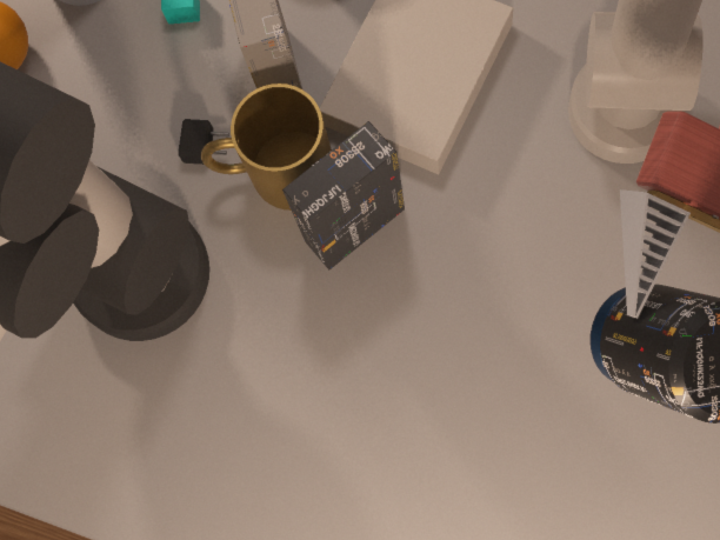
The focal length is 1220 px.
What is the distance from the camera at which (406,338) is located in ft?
3.74

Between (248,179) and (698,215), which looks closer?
(698,215)

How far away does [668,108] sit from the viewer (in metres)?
1.07

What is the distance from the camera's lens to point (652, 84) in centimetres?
103.8

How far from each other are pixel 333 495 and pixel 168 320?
0.22 meters

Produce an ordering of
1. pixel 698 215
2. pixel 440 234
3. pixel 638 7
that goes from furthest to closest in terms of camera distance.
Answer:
pixel 440 234 → pixel 638 7 → pixel 698 215

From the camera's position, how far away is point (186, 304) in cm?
113.2

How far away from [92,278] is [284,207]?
9.25 inches

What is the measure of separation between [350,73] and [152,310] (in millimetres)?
293

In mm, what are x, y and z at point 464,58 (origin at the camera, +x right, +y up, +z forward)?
(99, 201, 1168)

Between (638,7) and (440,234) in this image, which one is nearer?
(638,7)

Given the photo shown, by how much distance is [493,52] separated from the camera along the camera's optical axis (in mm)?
1178

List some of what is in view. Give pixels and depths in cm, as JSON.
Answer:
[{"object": "plug", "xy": [197, 139], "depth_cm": 118.3}, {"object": "mug", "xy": [273, 140], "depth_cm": 119.8}, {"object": "box", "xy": [418, 65], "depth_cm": 116.9}]

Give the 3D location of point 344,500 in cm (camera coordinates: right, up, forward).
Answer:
(-1.4, -21.0, 110.7)

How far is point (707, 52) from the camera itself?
3.906 ft

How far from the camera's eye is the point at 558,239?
3.787ft

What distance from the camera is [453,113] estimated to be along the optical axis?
3.786 feet

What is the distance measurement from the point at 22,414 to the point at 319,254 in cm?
32.0
